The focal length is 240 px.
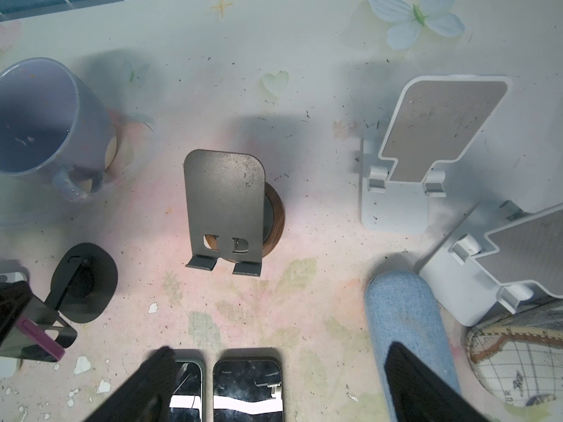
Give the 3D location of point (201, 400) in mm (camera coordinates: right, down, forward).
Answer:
(-81, 181, 234)

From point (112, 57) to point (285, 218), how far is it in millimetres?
321

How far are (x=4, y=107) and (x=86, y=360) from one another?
264 mm

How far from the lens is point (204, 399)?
9.31 inches

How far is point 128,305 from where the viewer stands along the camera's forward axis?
0.267m

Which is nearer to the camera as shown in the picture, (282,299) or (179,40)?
(282,299)

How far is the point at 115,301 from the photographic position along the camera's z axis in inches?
10.58

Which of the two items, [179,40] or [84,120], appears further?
[179,40]

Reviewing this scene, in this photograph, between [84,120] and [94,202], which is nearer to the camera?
[84,120]

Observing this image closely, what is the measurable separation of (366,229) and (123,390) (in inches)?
9.40

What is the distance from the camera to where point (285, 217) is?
0.883 feet

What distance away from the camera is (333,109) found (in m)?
0.288

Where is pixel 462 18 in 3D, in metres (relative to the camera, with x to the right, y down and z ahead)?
(0.214, -0.213, 0.296)

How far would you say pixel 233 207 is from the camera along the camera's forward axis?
0.201 meters

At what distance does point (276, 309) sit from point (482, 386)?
206 millimetres

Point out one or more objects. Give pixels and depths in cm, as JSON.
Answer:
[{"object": "black round-based phone stand", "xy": [87, 281], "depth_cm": 27.1}, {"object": "light blue fabric case", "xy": [405, 321], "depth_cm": 21.0}, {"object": "flowered tabletop", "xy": [317, 292], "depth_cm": 25.2}]

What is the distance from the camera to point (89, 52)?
338 mm

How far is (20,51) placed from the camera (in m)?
0.349
